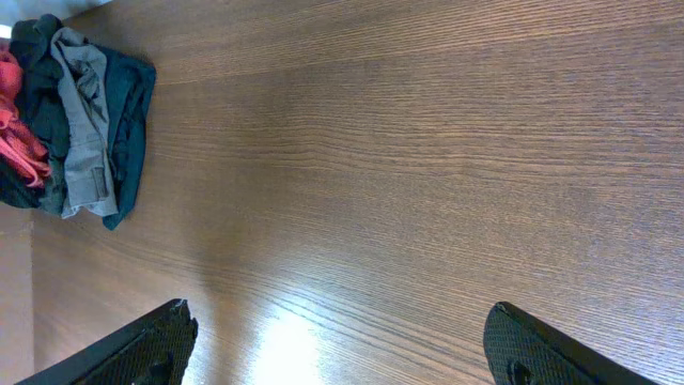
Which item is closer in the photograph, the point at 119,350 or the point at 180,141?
the point at 119,350

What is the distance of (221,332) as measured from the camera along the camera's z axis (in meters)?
0.450

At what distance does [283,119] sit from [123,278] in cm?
42.9

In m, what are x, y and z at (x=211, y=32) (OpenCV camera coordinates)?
(-0.164, -0.203, 0.441)

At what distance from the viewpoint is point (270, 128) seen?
0.392 meters

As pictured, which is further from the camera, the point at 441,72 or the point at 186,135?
the point at 186,135

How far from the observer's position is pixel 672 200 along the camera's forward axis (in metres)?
0.216

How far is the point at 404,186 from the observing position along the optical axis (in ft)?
1.018

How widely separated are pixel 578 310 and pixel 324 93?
28.2 centimetres

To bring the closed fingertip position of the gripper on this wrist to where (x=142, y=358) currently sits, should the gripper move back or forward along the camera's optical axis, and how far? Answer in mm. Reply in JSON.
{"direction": "back", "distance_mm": 24}

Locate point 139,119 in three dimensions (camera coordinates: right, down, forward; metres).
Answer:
(-0.296, -0.107, 0.512)

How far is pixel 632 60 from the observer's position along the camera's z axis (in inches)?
8.81

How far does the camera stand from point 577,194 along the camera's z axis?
0.792ft

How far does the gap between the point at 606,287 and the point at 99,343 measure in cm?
28.6

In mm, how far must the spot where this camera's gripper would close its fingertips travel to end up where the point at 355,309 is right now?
260

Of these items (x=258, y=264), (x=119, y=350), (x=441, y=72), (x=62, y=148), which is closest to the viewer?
(x=119, y=350)

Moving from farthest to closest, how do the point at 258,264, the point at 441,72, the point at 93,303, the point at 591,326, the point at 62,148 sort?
the point at 93,303 → the point at 62,148 → the point at 258,264 → the point at 441,72 → the point at 591,326

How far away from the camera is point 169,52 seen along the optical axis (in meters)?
0.490

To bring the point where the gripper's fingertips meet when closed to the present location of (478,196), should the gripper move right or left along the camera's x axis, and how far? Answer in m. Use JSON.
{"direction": "right", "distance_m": 0.112}

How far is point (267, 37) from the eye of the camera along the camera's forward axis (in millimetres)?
390

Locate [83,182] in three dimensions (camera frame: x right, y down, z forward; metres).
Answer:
(-0.359, -0.013, 0.484)

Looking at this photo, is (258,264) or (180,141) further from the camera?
(180,141)

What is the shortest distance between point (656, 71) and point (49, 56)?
0.649 meters

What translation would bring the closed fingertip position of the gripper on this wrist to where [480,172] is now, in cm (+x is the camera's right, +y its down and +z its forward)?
(11.3, -5.0, 18.1)

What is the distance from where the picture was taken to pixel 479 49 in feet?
0.896

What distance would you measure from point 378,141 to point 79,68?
444mm

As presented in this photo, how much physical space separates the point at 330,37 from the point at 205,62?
0.195 metres
